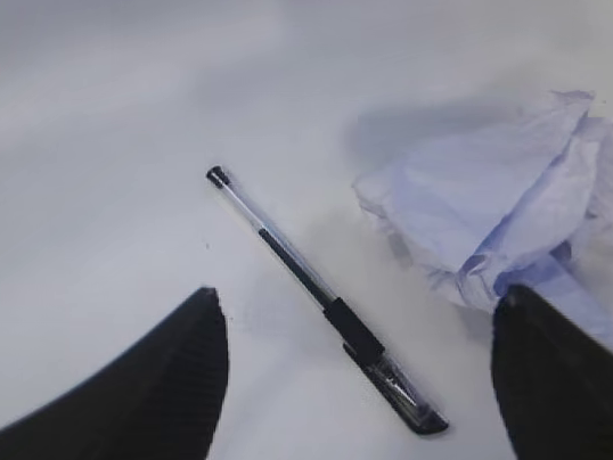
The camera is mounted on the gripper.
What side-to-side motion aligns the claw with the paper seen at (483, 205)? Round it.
5 centimetres to the right
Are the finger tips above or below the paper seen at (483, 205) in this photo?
below
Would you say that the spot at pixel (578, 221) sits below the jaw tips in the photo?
no
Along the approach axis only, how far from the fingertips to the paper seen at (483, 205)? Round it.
9 centimetres
